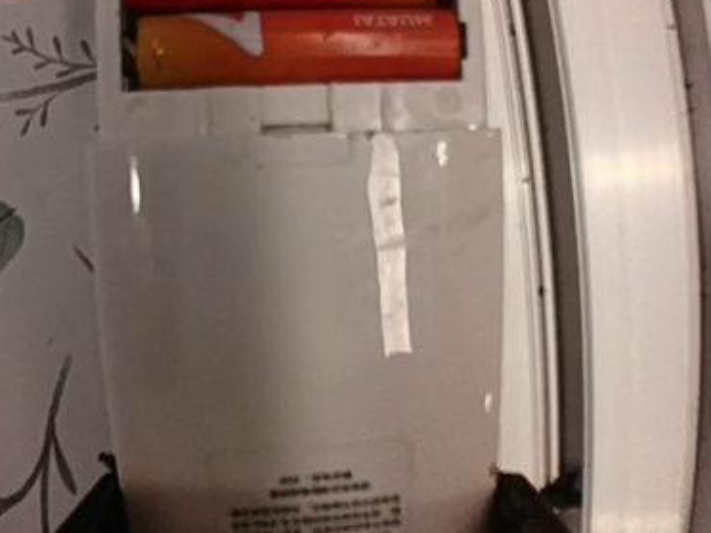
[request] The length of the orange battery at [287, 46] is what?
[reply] 4.3 cm
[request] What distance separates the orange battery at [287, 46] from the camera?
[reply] 8.2 cm
